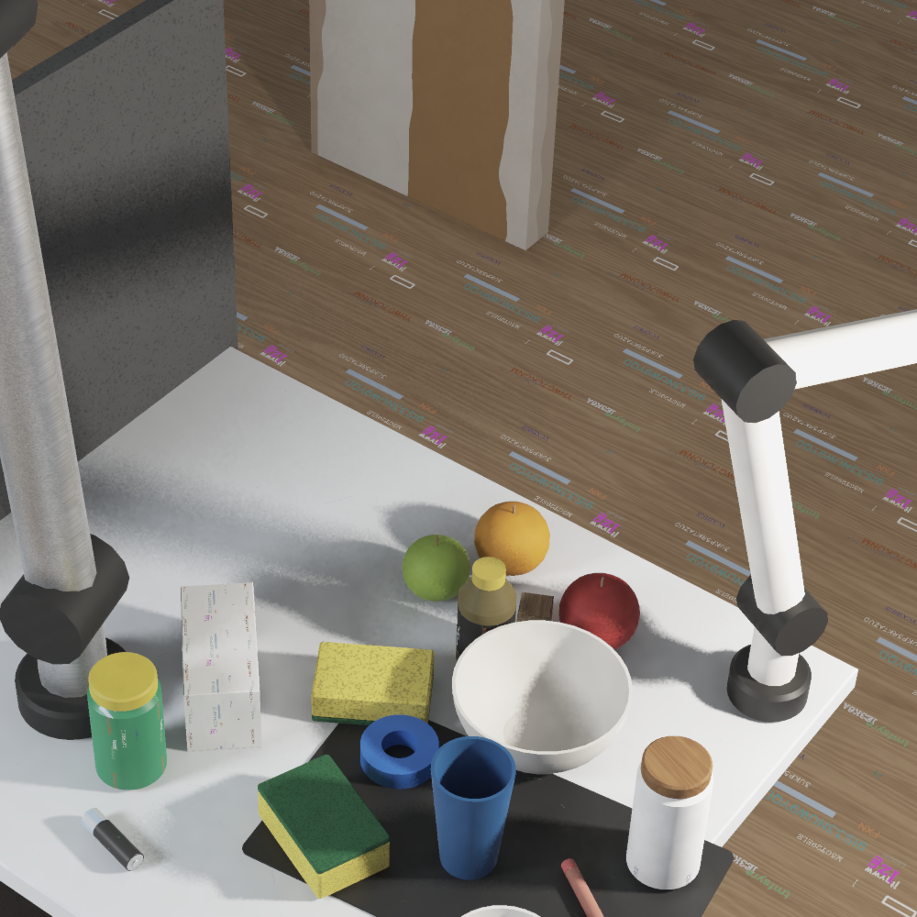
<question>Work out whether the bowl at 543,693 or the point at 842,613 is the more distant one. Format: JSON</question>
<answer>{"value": "point at 842,613"}</answer>
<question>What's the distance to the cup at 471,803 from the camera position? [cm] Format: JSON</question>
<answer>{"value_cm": 183}</answer>
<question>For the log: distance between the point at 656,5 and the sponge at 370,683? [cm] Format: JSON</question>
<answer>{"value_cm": 263}</answer>
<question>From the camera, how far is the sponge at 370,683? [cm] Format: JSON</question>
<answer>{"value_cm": 203}</answer>
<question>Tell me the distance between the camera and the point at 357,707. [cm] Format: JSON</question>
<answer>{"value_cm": 202}</answer>
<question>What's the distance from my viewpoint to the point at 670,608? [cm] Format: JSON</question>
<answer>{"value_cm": 216}</answer>
